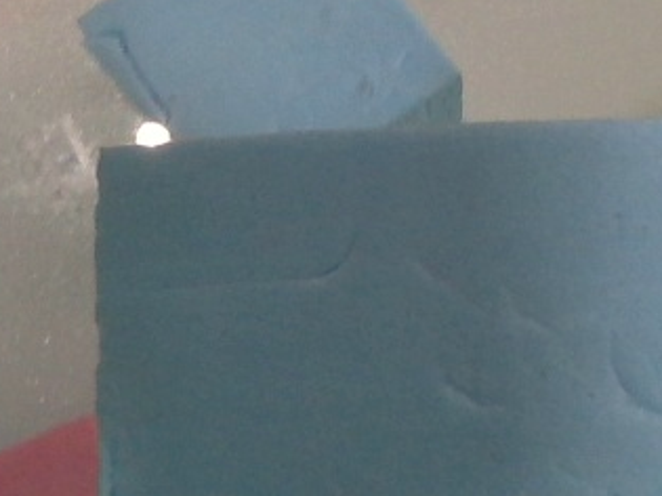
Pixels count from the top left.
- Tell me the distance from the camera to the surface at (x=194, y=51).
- About 17 centimeters
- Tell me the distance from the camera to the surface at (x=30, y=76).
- About 25 centimeters
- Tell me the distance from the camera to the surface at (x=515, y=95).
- About 23 centimeters
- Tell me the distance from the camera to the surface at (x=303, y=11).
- About 17 centimeters
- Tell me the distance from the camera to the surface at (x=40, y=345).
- About 23 centimeters
